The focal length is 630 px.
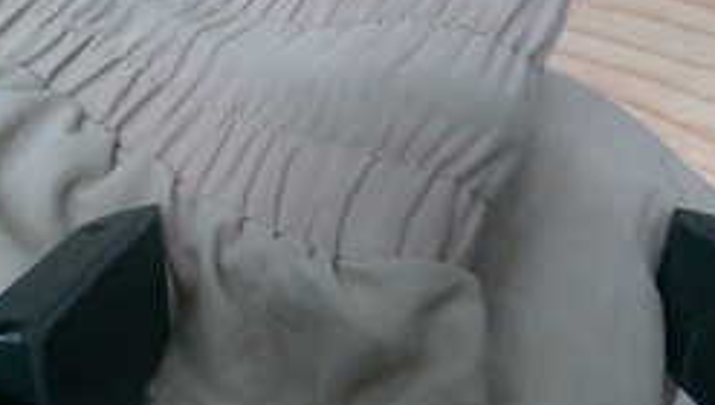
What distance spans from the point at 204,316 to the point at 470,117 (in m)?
0.048

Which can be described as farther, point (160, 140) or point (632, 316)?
point (160, 140)

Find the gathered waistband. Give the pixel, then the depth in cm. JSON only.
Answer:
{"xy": [314, 143], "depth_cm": 9.4}

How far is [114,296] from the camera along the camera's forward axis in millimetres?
78

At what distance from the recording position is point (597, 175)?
0.314 ft

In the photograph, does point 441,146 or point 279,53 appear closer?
point 441,146

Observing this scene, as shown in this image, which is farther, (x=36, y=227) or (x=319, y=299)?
(x=36, y=227)

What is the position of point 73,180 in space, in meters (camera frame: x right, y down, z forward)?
(-0.049, -0.004, 0.108)

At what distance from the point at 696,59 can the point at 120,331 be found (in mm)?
132

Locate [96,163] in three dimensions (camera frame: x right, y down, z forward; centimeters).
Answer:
(-4.6, -0.7, 10.9)

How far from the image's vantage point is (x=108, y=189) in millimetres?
106

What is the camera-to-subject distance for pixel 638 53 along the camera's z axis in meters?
0.143

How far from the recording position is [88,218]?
0.103m

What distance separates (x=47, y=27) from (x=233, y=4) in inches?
1.55

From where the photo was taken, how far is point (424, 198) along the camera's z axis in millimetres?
83

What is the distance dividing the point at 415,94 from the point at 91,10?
0.083 meters

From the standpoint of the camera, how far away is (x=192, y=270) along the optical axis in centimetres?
9.5

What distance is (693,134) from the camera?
131mm
